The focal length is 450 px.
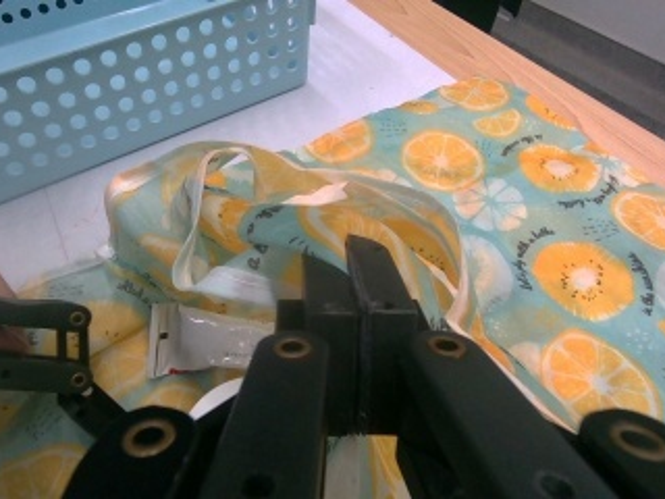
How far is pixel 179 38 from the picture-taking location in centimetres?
25.3

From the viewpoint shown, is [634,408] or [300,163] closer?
[634,408]

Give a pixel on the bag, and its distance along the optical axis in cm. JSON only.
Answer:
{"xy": [587, 258], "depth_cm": 24.2}

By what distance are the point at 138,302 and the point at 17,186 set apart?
0.416 ft

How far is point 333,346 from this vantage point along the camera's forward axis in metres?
0.083

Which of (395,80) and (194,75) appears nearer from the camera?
(194,75)

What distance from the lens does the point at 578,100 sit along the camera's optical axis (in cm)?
37.2

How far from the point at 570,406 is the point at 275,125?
23.6 cm

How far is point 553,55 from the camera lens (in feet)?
4.956

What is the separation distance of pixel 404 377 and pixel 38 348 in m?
0.175

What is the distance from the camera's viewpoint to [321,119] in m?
0.317

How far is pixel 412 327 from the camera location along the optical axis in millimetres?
82

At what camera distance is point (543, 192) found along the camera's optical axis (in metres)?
0.269

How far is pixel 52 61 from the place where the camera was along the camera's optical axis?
0.722ft

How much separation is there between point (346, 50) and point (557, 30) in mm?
1493

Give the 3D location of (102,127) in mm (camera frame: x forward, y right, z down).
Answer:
(264, -140, -74)

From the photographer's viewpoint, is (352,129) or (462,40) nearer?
(352,129)

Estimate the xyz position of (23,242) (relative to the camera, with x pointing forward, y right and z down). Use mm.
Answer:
(247, -179, -4)

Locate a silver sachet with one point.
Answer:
(192, 337)
